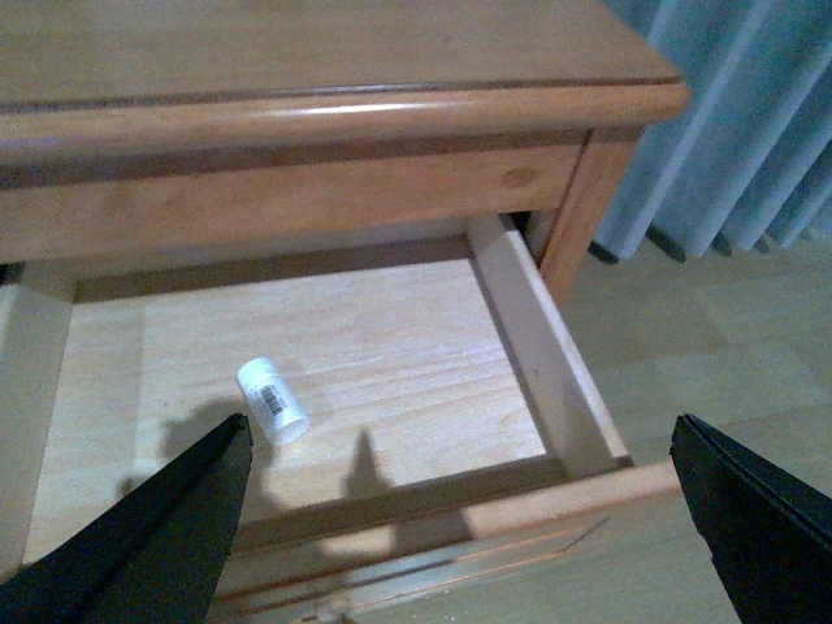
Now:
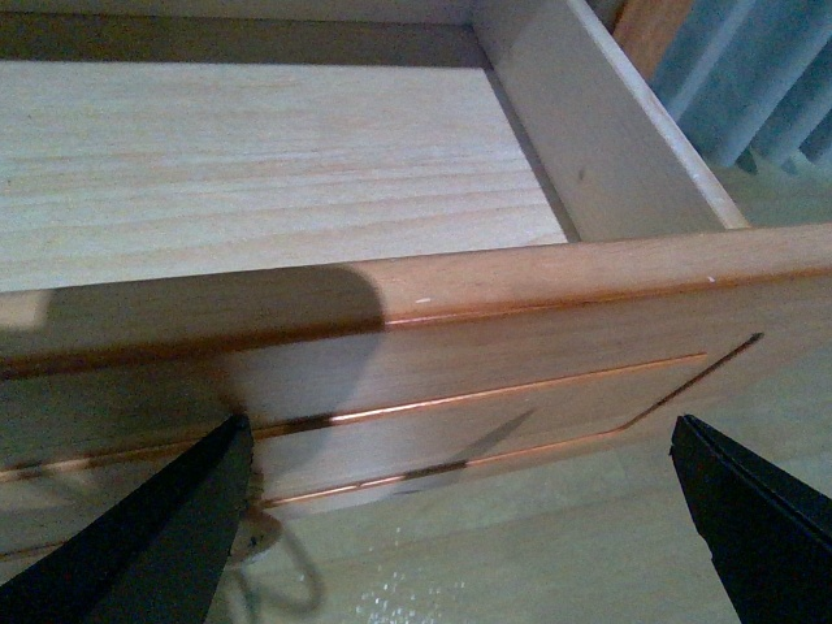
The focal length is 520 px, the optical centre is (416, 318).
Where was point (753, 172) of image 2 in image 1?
[728, 252]
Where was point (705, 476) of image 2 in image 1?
on the gripper
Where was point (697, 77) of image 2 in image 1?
[661, 193]
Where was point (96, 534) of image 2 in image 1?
on the gripper
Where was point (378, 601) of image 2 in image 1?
out of view
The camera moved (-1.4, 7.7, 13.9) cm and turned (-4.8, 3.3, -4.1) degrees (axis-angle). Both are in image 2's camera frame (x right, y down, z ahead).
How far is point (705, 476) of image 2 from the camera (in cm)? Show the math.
In image 1: it moves with the camera, so can't triangulate
Estimated depth ~ 9.1 cm
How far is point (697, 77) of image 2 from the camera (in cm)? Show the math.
In image 1: (661, 193)
Lens distortion: small
Corrected for the turn = (661, 193) rotated by (4.8, -3.3, 4.1) degrees = (640, 167)
Disparity in y = 167 - 77 = 90 px
Pixels from centre = 167 - 318 = -151 px
Depth = (focal length * move down - pixels from centre * move ahead) / disparity = (520 * 7.7 - (-151) * 13.9) / 90 = (4004 - (-2098.9)) / 90 = 6102.9 / 90 = 67.8 cm
